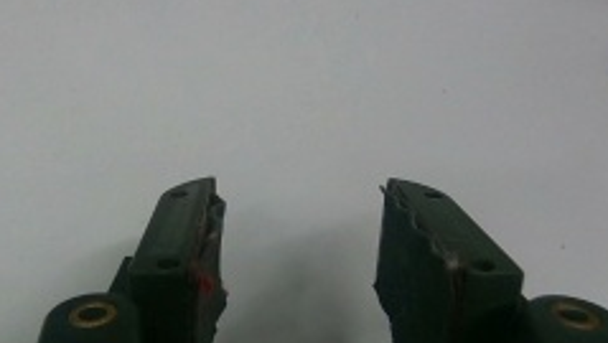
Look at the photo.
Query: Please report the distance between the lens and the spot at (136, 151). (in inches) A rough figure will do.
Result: 6in
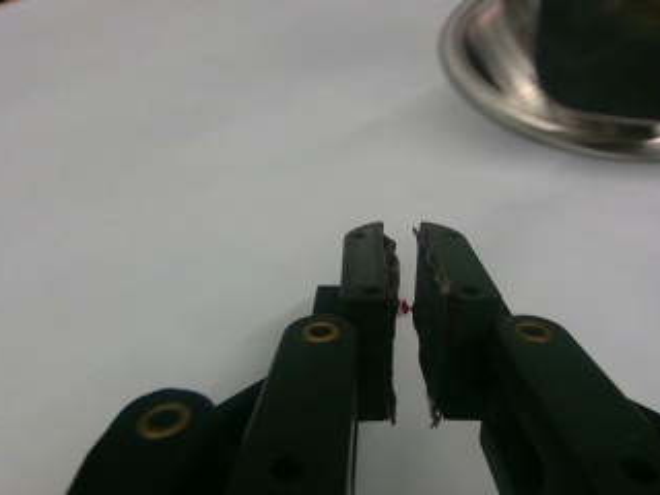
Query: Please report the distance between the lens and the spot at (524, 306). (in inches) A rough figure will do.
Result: 5in
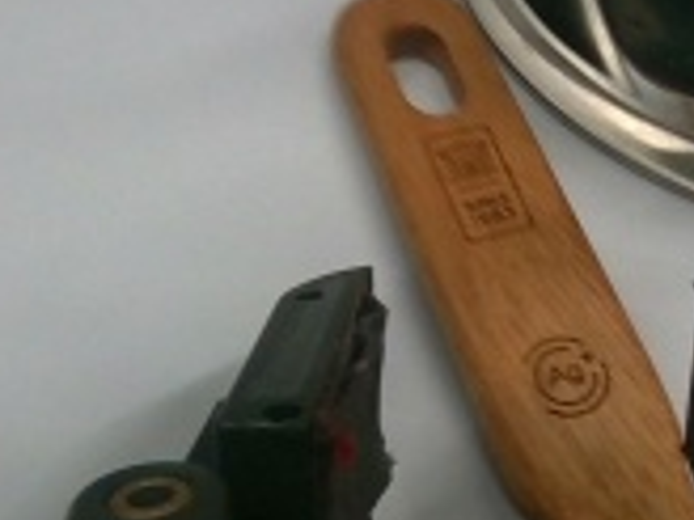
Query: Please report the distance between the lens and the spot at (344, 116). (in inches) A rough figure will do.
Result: 6in
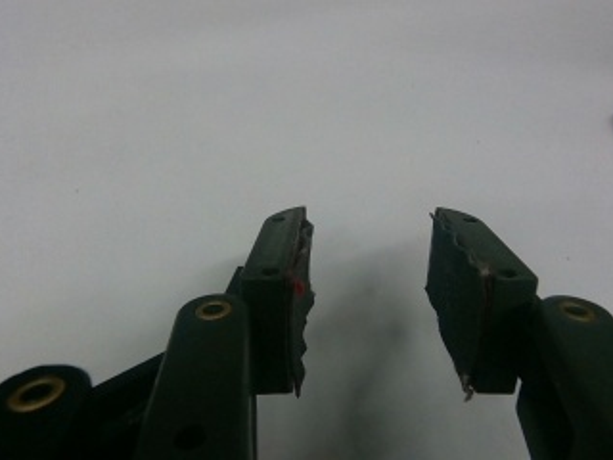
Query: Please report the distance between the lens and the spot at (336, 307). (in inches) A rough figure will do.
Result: 5in
